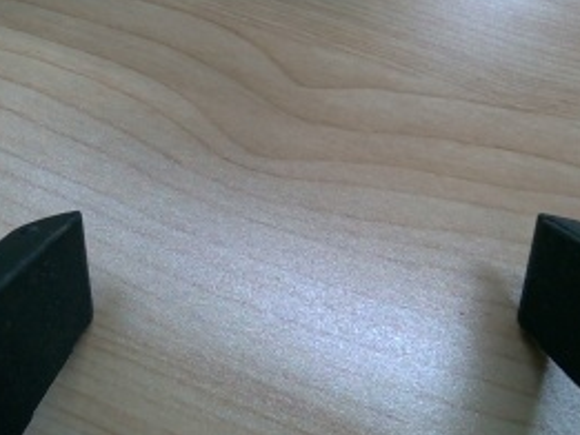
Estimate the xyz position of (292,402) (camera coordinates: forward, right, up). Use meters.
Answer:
(0.123, 0.000, -0.047)

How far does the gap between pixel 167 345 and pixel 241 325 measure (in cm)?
2.0

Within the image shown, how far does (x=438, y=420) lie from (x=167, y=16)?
0.518ft

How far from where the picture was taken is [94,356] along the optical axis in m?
0.116

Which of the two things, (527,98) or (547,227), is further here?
(527,98)

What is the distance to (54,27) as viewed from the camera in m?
0.170

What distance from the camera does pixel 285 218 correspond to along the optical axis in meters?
0.140

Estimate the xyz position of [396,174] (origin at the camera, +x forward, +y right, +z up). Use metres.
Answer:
(0.147, 0.032, 0.013)

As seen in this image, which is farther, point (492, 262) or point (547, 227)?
point (492, 262)

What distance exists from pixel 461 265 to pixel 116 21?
0.145 m

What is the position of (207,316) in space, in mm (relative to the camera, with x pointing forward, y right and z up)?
(131, -22, -27)

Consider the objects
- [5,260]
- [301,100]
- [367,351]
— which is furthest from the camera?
[301,100]

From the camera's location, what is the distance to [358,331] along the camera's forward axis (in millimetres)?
132

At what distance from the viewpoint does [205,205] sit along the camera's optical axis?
14.2 cm

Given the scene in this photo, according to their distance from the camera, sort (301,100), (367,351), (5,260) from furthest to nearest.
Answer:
(301,100), (367,351), (5,260)

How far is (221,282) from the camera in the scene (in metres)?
0.135

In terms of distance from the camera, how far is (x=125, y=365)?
0.123 m

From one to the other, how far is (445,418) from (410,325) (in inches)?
0.94

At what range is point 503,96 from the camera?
16.4 cm

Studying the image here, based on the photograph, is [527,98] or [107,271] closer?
[107,271]

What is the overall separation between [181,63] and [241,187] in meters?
0.054

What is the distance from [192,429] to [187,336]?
2.3 centimetres

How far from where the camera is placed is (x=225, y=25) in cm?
17.3
